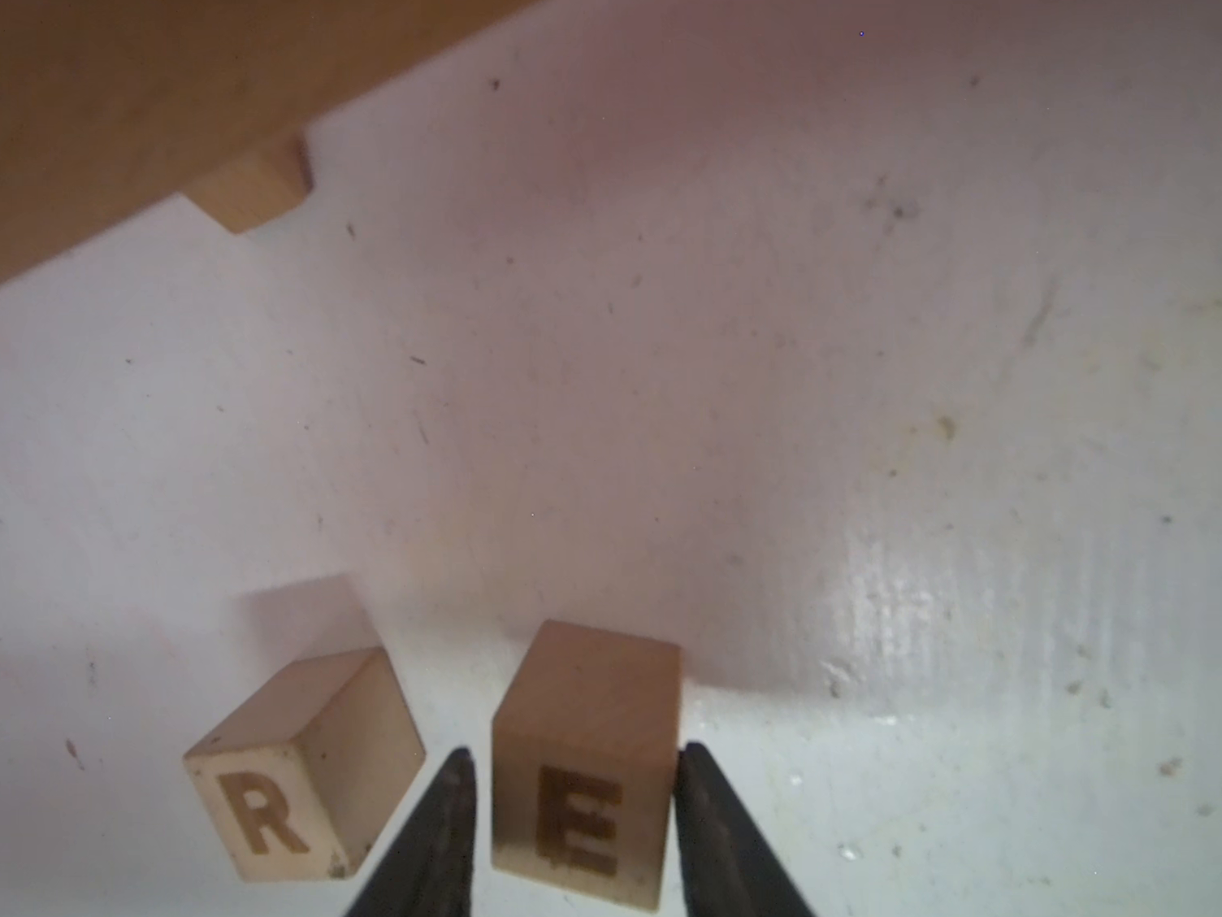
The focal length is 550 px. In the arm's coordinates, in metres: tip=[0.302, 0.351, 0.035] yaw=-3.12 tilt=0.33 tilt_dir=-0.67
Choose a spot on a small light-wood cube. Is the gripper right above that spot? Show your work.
Small light-wood cube: pixel (584, 735)
Where the gripper would land: (589, 776)
Gap right in the picture ≈ 0.000 m
Gap up in the picture ≈ 0.012 m
Picture right, in the arm's axes = (cos(yaw), sin(yaw)) = (cos(-3.12), sin(-3.12)) = (-1.000, -0.022)
Picture up, in the arm's axes = (-sin(yaw), cos(yaw)) = (0.022, -1.000)
Move = gap right × picture right + gap up × picture up = 0.000 × (-1.000, -0.022) + 0.012 × (0.022, -1.000) = (0.000, -0.012) m
Goal = tip + move = (0.302, 0.351) + (0.000, -0.012) = (0.302, 0.339) m
Distance to move = √(0.000² + (-0.012)²) = 0.012 m
Lined up (within 0.02 m)? 0.012 < 0.02, so yes
